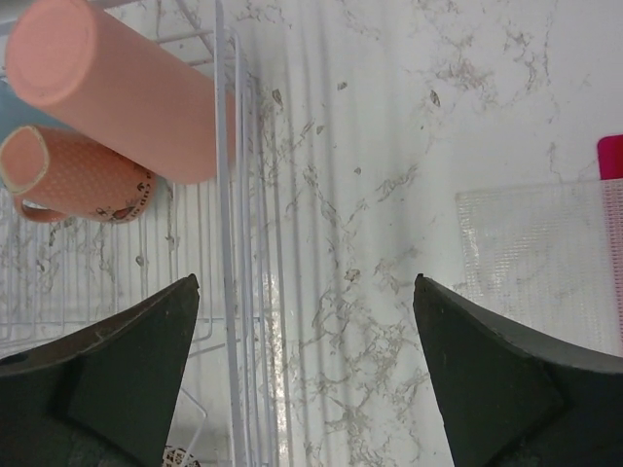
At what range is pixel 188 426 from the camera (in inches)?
12.79

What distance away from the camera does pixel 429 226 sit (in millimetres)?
288

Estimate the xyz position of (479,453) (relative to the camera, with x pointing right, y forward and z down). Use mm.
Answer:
(42, 93, 54)

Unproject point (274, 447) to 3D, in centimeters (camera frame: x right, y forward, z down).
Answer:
(-2.8, 30.7, 17.3)

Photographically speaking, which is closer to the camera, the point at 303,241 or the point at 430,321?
the point at 430,321

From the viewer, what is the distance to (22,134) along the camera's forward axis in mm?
243

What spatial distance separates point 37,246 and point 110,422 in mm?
366

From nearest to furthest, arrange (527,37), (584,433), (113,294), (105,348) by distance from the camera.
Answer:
(584,433) → (105,348) → (527,37) → (113,294)

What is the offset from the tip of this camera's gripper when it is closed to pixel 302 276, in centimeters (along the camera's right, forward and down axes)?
(-0.4, 16.0, 1.4)

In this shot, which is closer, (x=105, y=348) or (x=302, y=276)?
(x=105, y=348)

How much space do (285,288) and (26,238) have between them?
0.273 m

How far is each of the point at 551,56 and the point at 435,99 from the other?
0.280ft

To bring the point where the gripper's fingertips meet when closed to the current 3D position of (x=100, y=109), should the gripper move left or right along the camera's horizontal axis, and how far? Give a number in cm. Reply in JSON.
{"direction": "left", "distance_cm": 10.7}

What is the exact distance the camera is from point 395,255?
0.293 m

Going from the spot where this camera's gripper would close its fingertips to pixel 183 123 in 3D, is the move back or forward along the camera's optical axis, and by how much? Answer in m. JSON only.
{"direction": "forward", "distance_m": 0.091}

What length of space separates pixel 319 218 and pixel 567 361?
0.245 metres

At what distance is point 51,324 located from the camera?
363 mm

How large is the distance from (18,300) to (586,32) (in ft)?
1.779

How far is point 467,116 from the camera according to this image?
0.286 m

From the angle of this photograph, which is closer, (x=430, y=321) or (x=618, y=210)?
(x=430, y=321)

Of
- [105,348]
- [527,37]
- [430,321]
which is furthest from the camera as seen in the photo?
[527,37]

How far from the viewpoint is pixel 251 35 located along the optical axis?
0.331 metres

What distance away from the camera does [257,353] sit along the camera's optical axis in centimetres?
31.5

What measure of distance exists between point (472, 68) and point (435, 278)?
6.39 inches

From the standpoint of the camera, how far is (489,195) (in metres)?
0.280

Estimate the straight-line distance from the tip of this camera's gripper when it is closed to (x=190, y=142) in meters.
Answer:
0.157

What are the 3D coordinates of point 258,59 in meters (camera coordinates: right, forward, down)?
(-0.045, 0.328, -0.151)
